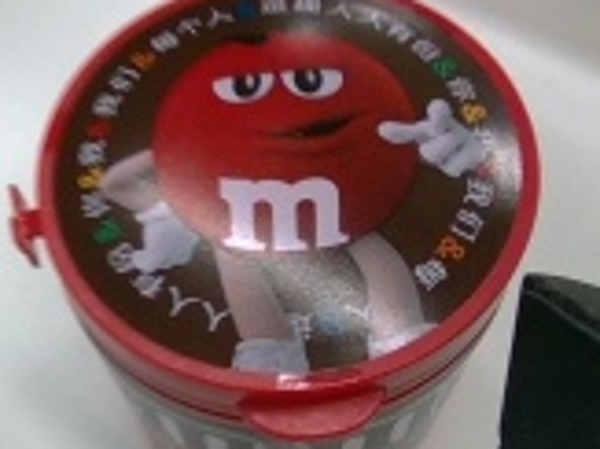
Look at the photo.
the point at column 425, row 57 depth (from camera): 112 mm.
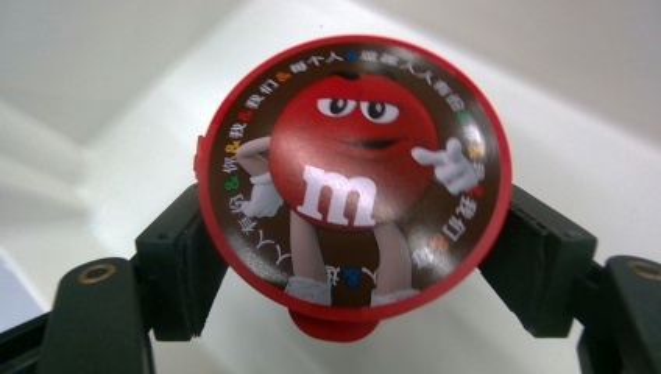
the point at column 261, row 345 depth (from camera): 128 mm.
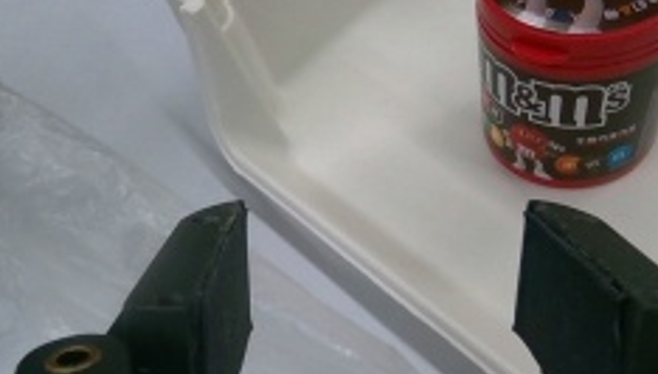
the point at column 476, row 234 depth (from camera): 224 mm.
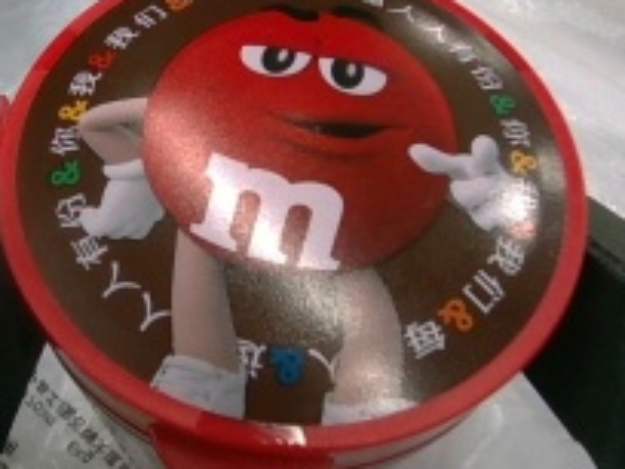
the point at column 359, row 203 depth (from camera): 74 mm.
